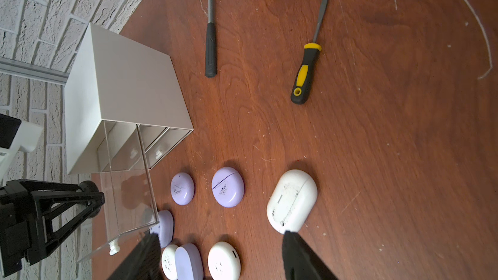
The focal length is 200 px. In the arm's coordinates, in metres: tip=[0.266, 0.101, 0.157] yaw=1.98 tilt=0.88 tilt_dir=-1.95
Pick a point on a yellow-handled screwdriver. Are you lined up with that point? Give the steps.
Yellow-handled screwdriver: pixel (302, 84)
Spot straight below the gripper: (311, 199)
Gap right in the image ≈ -0.006 m
Gap up in the image ≈ 0.110 m
Image right, in the arm's axes = (cos(yaw), sin(yaw)) = (cos(1.98), sin(1.98)) = (-0.398, 0.917)
Image up, in the arm's axes = (-sin(yaw), cos(yaw)) = (-0.917, -0.398)
Move = gap right × image right + gap up × image up = -0.006 × (-0.398, 0.917) + 0.110 × (-0.917, -0.398) = (-0.098, -0.049) m
Target = tip + move = (0.266, 0.101) + (-0.098, -0.049) = (0.168, 0.052) m
Distance to move = √((-0.098)² + (-0.049)²) = 0.110 m
Lined up (within 0.02 m)? 0.110 ≥ 0.02, so no
